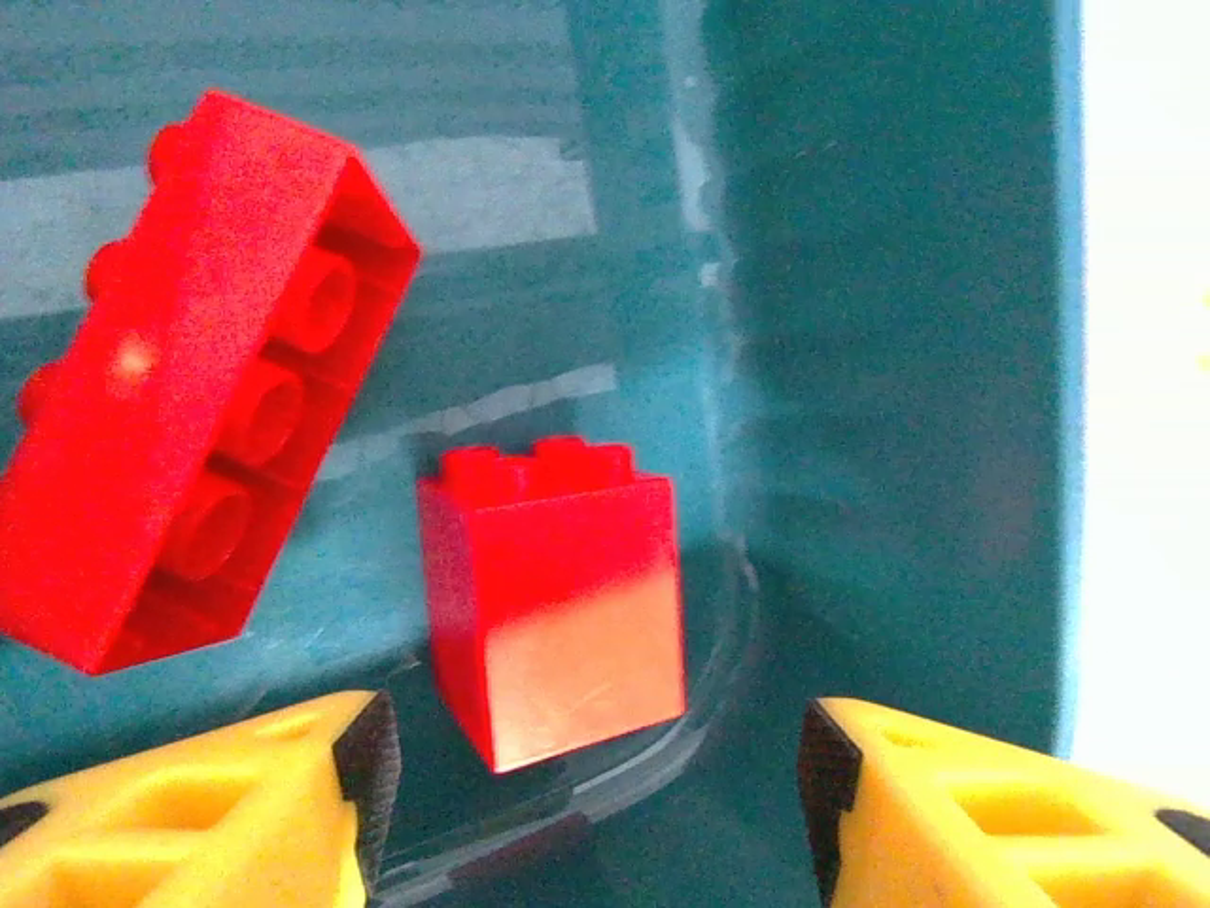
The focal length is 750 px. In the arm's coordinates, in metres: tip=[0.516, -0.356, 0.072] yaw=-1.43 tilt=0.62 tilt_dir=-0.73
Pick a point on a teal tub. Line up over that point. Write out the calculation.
Teal tub: at (753, 241)
Spot straight below the gripper: (556, 698)
Offset right in the picture ≈ 0.049 m
Offset up in the picture ≈ 0.072 m
Picture right, in the arm's axes = (cos(yaw), sin(yaw)) = (cos(-1.43), sin(-1.43)) = (0.140, -0.990)
Picture up, in the arm's axes = (-sin(yaw), cos(yaw)) = (0.990, 0.140)
Move = offset right · picture right + offset up · picture up = 0.049 · (0.140, -0.990) + 0.072 · (0.990, 0.140) = (0.078, -0.038) m
Goal = tip + move = (0.516, -0.356) + (0.078, -0.038) = (0.594, -0.394) m
Length of the move = √(0.078² + (-0.038)²) = 0.087 m
Lined up to begin with (within 0.02 m)? 0.087 ≥ 0.02, so no
